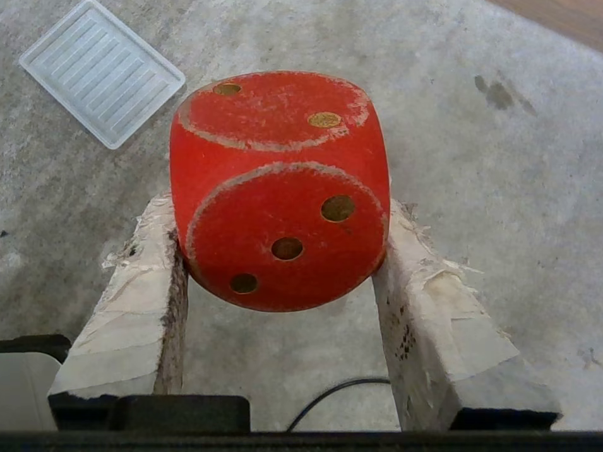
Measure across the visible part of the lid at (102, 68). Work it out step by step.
True size ≈ 18.6 cm
Edges: (65, 108), (136, 34)
Apparent size = √((136 - 65)² + (108 - 34)²) = 103 px
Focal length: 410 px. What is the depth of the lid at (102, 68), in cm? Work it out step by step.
Distance = focal length × true size / apparent size = 410 × 18.6 / 103 = 74.0 cm
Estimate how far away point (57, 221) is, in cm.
67.5
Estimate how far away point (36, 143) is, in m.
0.708
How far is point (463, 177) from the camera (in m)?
0.643
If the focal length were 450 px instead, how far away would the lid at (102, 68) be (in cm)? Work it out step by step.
Distance = focal length × true size / apparent size = 450 × 18.6 / 103 = 81.3 cm
